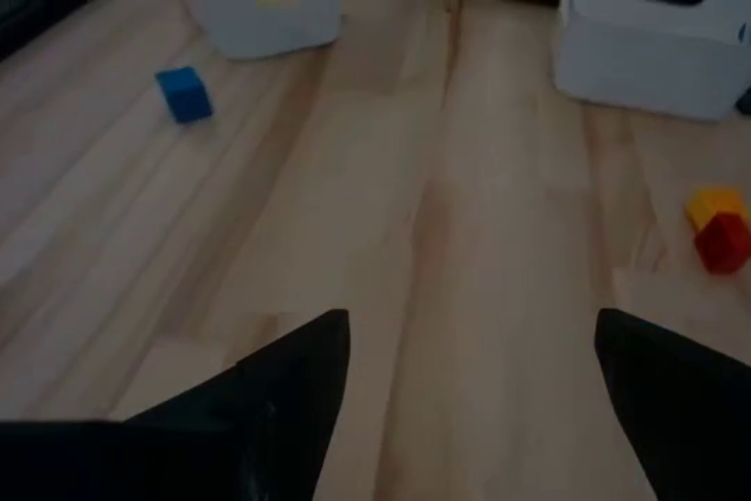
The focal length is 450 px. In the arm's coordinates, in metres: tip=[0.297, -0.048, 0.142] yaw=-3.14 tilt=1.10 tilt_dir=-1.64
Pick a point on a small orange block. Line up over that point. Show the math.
Small orange block: pixel (714, 201)
Spot straight below the gripper: (418, 497)
Offset right in the picture ≈ 0.216 m
Offset up in the picture ≈ 0.202 m
Picture right, in the arm's axes = (cos(yaw), sin(yaw)) = (cos(-3.14), sin(-3.14)) = (-1.000, -0.002)
Picture up, in the arm's axes = (-sin(yaw), cos(yaw)) = (0.002, -1.000)
Move = offset right × picture right + offset up × picture up = 0.216 × (-1.000, -0.002) + 0.202 × (0.002, -1.000) = (-0.216, -0.202) m
Target = tip + move = (0.297, -0.048) + (-0.216, -0.202) = (0.081, -0.250) m
Distance to move = √((-0.216)² + (-0.202)²) = 0.296 m
Already lined up (within 0.02 m)? 0.296 ≥ 0.02, so no
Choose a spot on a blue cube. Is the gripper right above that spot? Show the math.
Blue cube: pixel (181, 85)
Spot straight below the gripper: (418, 497)
Offset right in the picture ≈ -0.199 m
Offset up in the picture ≈ 0.272 m
Picture right, in the arm's axes = (cos(yaw), sin(yaw)) = (cos(-3.14), sin(-3.14)) = (-1.000, -0.002)
Picture up, in the arm's axes = (-sin(yaw), cos(yaw)) = (0.002, -1.000)
Move = offset right × picture right + offset up × picture up = -0.199 × (-1.000, -0.002) + 0.272 × (0.002, -1.000) = (0.200, -0.272) m
Target = tip + move = (0.297, -0.048) + (0.200, -0.272) = (0.497, -0.320) m
Distance to move = √(0.200² + (-0.272)²) = 0.338 m
Lined up (within 0.02 m)? 0.338 ≥ 0.02, so no
